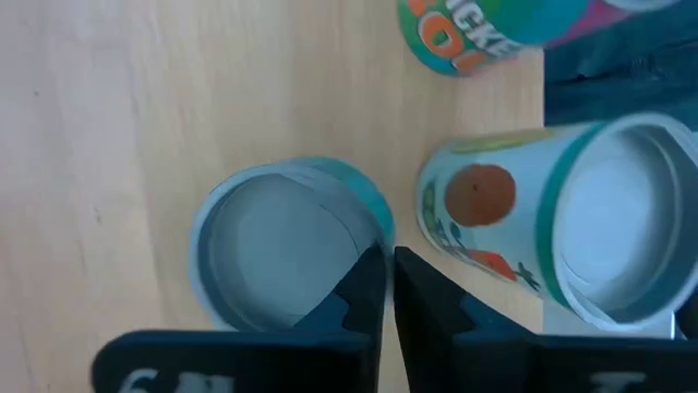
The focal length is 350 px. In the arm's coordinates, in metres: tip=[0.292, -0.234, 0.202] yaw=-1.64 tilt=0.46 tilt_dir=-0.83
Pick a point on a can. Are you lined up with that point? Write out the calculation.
Can: at (286, 242)
Where the gripper would land: (334, 239)
Offset right in the image ≈ -0.027 m
Offset up in the image ≈ 0.004 m
Image right, in the arm's axes = (cos(yaw), sin(yaw)) = (cos(-1.64), sin(-1.64)) = (-0.069, -0.998)
Image up, in the arm's axes = (-sin(yaw), cos(yaw)) = (0.998, -0.069)
Move = offset right × image right + offset up × image up = -0.027 × (-0.069, -0.998) + 0.004 × (0.998, -0.069) = (0.006, 0.027) m
New position = tip + move = (0.292, -0.234) + (0.006, 0.027) = (0.298, -0.207) m
Distance to move = √(0.006² + 0.027²) = 0.028 m
Lined up (within 0.02 m)? 0.028 ≥ 0.02, so no
